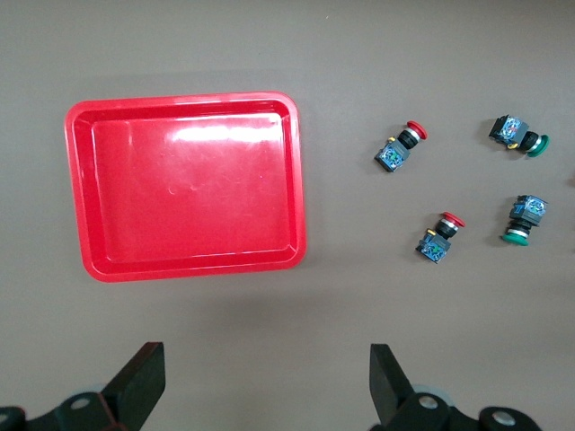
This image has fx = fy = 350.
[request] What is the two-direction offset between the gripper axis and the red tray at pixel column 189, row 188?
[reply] It's 5.7 inches to the left and 3.1 inches up in the gripper's frame.
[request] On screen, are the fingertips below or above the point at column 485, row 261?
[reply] The fingertips appear below the point at column 485, row 261 in the picture.
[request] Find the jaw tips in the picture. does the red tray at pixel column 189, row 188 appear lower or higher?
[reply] In the picture, the red tray at pixel column 189, row 188 appears higher than the jaw tips.
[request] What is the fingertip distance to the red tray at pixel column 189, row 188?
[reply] The red tray at pixel column 189, row 188 is 16.2 inches away.
